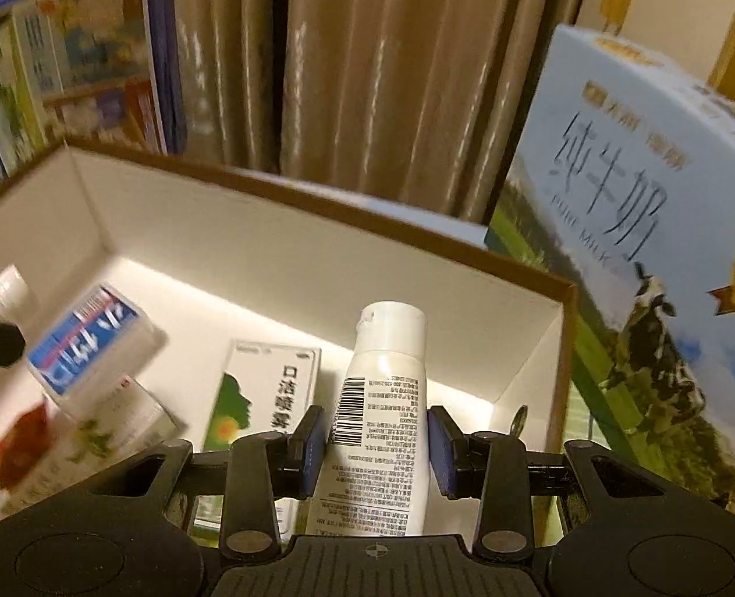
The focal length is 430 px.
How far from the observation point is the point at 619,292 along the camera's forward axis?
0.763 feet

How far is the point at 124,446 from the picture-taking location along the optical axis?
7.99 inches

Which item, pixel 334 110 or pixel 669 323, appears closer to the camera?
pixel 669 323

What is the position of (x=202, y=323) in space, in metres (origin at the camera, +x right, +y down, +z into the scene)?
(-0.116, 0.017, 0.290)

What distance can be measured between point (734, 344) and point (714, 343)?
13mm

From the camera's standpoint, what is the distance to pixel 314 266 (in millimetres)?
238

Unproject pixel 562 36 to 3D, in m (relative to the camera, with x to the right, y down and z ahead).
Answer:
(0.124, -0.169, 0.223)

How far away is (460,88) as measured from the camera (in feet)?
3.548

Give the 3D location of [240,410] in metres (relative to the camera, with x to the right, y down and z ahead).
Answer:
(-0.067, 0.058, 0.217)

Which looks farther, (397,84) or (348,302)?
(397,84)

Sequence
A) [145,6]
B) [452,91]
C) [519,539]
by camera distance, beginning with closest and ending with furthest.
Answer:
[519,539]
[145,6]
[452,91]

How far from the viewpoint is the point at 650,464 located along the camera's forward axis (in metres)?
0.217

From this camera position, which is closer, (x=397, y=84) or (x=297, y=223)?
(x=297, y=223)

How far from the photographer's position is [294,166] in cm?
143.0

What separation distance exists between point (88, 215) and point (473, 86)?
1025mm

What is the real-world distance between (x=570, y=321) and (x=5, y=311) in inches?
9.55

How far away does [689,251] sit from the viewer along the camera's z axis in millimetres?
178

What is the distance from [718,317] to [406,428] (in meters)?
0.169

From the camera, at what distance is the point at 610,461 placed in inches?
2.94

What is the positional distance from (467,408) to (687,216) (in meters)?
0.175

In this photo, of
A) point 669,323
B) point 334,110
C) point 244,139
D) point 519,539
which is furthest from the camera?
point 244,139

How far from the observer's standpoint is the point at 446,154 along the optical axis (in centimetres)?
123.8

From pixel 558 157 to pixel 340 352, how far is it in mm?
196
